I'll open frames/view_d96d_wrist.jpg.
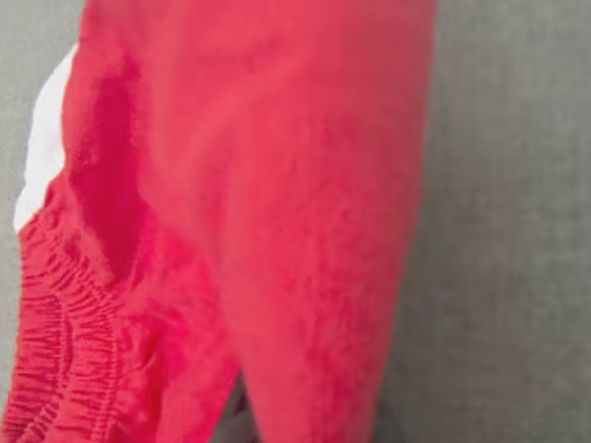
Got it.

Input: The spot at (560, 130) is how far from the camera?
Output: 0.119 meters or so.
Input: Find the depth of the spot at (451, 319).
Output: Approximately 0.128 meters.
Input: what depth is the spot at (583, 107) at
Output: Depth: 0.117 meters.
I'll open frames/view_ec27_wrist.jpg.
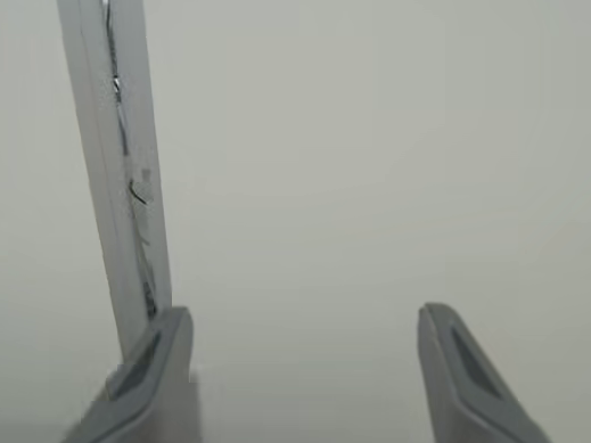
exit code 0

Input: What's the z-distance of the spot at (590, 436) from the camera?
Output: The depth is 0.757 meters.
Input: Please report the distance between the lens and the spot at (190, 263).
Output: The spot at (190, 263) sits about 0.658 meters away.
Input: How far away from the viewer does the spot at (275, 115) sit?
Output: That's 0.574 meters.
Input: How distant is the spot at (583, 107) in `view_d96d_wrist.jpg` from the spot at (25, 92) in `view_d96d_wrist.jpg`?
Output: roughly 0.282 meters
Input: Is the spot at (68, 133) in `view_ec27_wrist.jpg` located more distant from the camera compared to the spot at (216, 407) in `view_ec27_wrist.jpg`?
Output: no
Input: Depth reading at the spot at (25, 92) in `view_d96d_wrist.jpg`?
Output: The spot at (25, 92) in `view_d96d_wrist.jpg` sits about 0.305 meters away.
